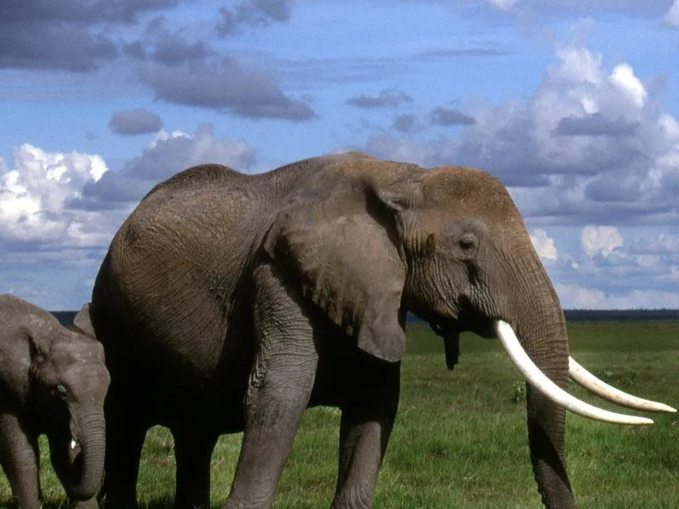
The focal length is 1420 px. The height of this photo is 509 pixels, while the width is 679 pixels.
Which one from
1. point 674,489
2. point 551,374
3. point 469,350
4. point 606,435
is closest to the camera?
point 551,374

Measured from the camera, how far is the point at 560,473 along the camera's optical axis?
32.2 ft

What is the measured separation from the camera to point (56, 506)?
522 inches

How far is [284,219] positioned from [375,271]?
819 mm

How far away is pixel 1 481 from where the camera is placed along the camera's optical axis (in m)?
16.1

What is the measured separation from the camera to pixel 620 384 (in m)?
34.9

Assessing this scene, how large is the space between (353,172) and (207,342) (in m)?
1.87

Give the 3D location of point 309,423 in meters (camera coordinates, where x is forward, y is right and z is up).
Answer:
(20.54, -0.43, -2.43)

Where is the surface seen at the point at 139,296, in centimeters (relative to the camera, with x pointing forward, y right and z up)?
(1161, -162, -34)

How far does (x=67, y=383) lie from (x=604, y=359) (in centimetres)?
4518

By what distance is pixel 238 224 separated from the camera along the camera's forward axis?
11.2 metres

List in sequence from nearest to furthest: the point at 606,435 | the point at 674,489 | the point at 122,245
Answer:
the point at 122,245, the point at 674,489, the point at 606,435

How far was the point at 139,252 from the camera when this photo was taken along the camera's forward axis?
38.3ft

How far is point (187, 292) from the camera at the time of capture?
447 inches

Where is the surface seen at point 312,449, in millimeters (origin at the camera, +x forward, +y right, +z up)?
(16951, -321, -2309)

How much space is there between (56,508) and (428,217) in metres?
5.03

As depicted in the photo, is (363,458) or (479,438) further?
(479,438)

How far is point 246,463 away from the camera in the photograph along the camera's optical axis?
1026 centimetres

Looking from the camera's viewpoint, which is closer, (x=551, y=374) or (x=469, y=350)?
(x=551, y=374)

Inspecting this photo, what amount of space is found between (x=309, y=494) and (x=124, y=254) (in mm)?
3881

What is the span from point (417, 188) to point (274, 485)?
237 cm

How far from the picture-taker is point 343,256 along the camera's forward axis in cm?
1008
